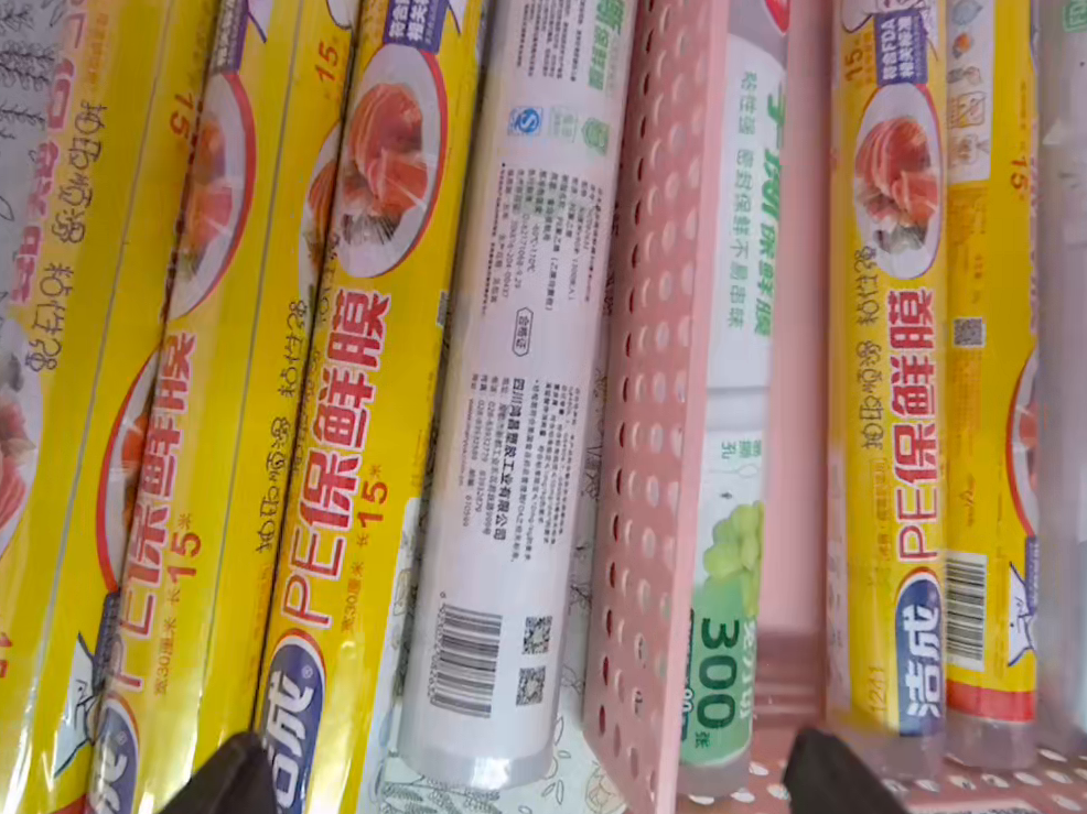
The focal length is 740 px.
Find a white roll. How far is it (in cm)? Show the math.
Position in the image: (528, 296)
Edges: (458, 263), (604, 281)
Apparent size = √((604 - 458)² + (281 - 263)²) = 147 px
Physical size ≈ 4.6 cm
Distance = focal length × physical size / apparent size = 740 × 4.6 / 147 = 23.2 cm
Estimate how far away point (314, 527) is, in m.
0.215
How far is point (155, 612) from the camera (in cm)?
20.1
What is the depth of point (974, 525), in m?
0.274
